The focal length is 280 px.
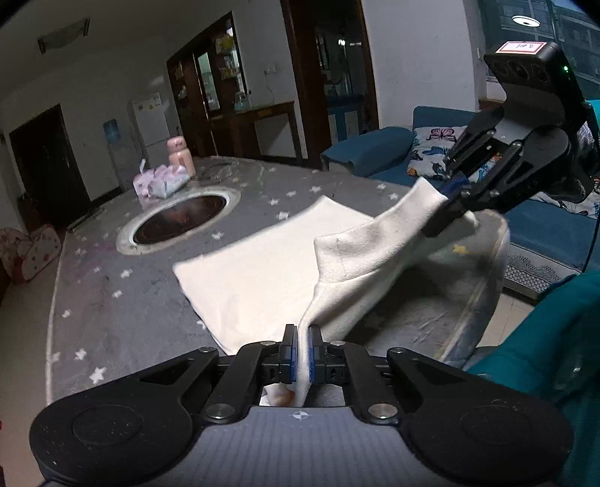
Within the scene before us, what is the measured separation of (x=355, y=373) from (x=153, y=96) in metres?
4.925

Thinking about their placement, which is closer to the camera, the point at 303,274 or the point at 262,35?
the point at 303,274

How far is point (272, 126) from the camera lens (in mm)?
2827

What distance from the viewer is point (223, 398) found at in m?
0.065

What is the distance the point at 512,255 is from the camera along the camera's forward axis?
92.1 centimetres

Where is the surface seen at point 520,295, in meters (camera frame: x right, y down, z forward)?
(1.036, 0.152, 1.014)

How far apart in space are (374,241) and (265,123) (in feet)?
10.335

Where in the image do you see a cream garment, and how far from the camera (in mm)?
[263,270], 354 mm

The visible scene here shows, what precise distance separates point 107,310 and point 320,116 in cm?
273.3

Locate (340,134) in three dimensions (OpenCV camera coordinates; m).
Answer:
(0.472, -1.571, 3.116)

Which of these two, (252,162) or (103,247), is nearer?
(103,247)

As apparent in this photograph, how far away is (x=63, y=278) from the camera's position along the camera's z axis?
0.467 metres

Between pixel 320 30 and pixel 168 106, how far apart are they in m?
2.886

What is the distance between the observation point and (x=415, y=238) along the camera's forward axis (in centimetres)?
20.1

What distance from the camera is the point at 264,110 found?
2.279 metres

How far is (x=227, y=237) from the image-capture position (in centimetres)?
45.9

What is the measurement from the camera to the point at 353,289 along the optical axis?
16.9 cm
